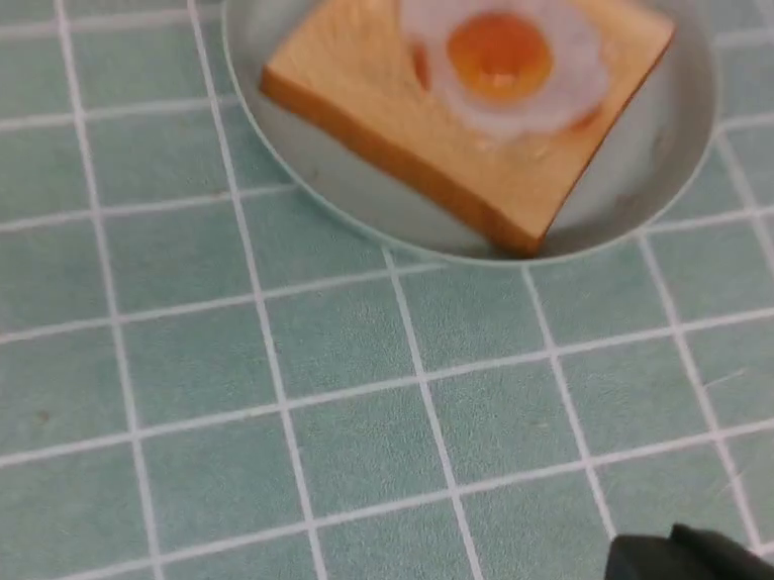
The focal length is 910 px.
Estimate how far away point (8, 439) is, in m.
0.29
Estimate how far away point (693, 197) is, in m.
0.36
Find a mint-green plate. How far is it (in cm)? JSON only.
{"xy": [646, 163], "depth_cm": 35.7}
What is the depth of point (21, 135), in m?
0.33
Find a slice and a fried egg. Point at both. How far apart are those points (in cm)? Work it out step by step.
Slice: at (341, 77), depth: about 32.4 cm
Fried egg: at (511, 69), depth: about 32.3 cm
Offset across the image: about 6.0 cm
Depth offset = 32.4 - 32.3 = 0.1 cm
Straight-line distance = sqrt(offset across the image^2 + depth offset^2) = sqrt(6.0^2 + 0.1^2) = 6.0 cm
